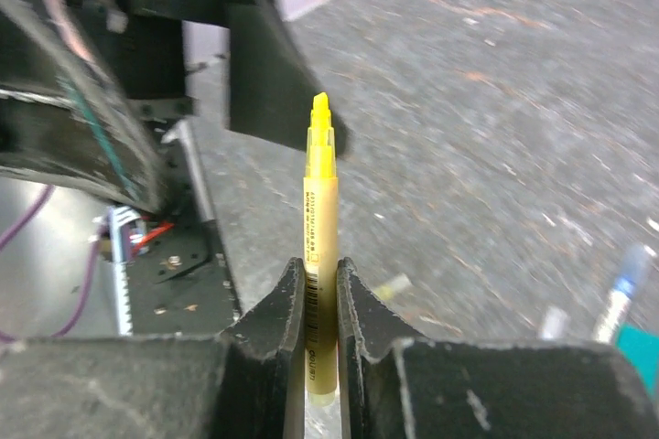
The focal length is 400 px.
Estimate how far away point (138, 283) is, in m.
0.429
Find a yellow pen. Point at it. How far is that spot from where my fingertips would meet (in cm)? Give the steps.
Where the fingertips would meet: at (323, 265), depth ≈ 15.0 cm
Yellow pen: at (319, 182), depth ≈ 12.0 cm
Forward = object depth - fingertip depth = 12.0 - 15.0 = -3.0 cm
Right of the fingertips ≈ -0.1 cm
Down from the fingertips ≈ -2.8 cm
Straight-line distance = √(forward² + right² + down²) = √((-3.0)² + (-0.1)² + (-2.8)²) = 4.1 cm
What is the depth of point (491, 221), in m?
0.355
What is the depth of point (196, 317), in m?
0.389
